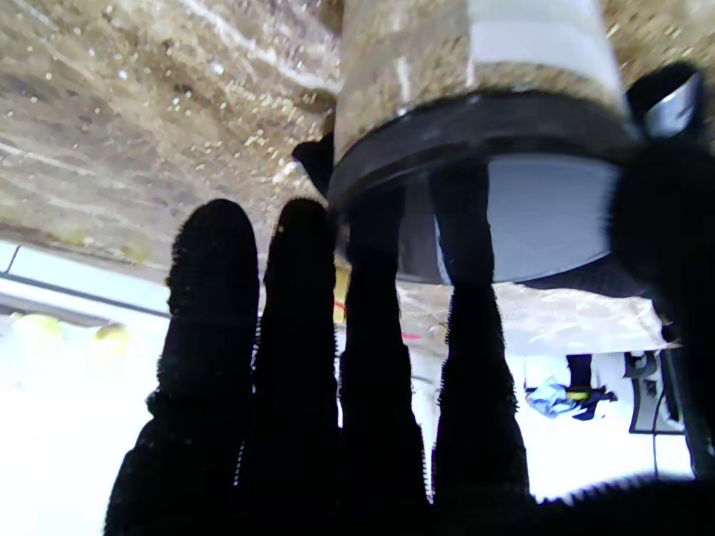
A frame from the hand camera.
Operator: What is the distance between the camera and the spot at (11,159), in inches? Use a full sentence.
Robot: The spot at (11,159) has a depth from the camera of 11 in.
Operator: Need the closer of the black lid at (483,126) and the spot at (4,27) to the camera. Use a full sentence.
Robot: Of the spot at (4,27) and the black lid at (483,126), the one nearer the lens is the black lid at (483,126).
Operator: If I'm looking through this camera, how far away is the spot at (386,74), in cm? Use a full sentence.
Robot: The camera sees the spot at (386,74) at a depth of 10 cm.
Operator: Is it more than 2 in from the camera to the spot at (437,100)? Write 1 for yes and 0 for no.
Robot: 1
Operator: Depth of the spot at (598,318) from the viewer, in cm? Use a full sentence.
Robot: Along the camera's viewing axis, the spot at (598,318) is 53 cm out.
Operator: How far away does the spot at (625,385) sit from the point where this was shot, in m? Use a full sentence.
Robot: In camera coordinates, the spot at (625,385) has a depth of 2.19 m.
